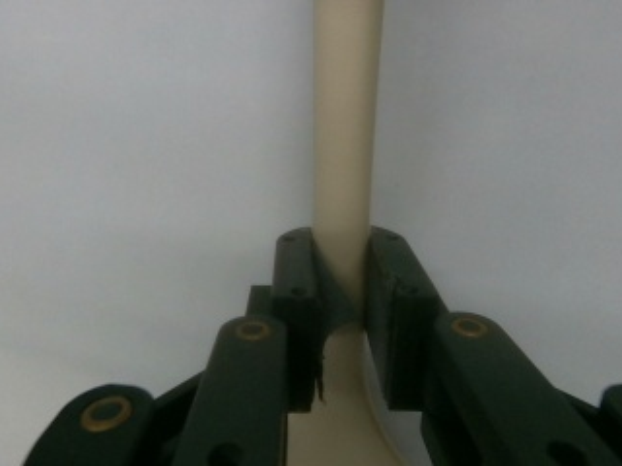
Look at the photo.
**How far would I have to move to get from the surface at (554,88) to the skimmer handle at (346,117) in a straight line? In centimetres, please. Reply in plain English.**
The actual distance between the surface at (554,88) and the skimmer handle at (346,117) is close to 7.7cm.

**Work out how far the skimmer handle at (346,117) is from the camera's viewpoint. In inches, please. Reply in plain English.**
The skimmer handle at (346,117) lies at roughly 3.0in from the camera.

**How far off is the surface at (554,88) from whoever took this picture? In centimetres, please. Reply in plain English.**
The distance from the camera to the surface at (554,88) is 11.8cm.

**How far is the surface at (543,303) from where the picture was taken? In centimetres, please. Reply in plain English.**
The surface at (543,303) is at a depth of 12.4cm.

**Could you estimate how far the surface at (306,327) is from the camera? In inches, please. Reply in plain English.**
The camera sees the surface at (306,327) at a depth of 3.0in.

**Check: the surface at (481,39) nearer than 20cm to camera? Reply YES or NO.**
YES.

